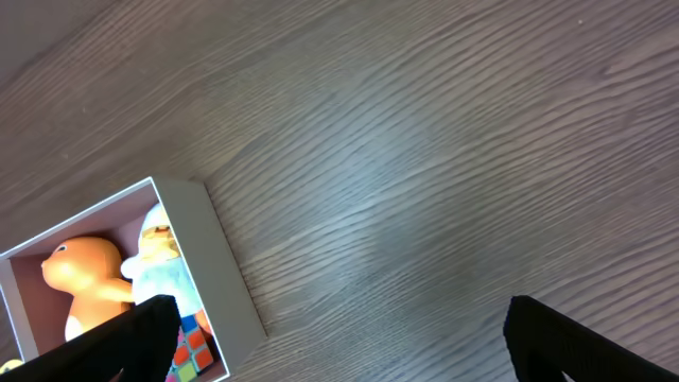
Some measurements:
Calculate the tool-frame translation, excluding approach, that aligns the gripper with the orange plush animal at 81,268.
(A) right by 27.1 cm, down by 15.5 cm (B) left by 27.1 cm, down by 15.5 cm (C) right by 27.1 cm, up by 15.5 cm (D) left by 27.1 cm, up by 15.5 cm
(B) left by 27.1 cm, down by 15.5 cm
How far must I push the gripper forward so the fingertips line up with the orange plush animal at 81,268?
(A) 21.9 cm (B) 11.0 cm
(A) 21.9 cm
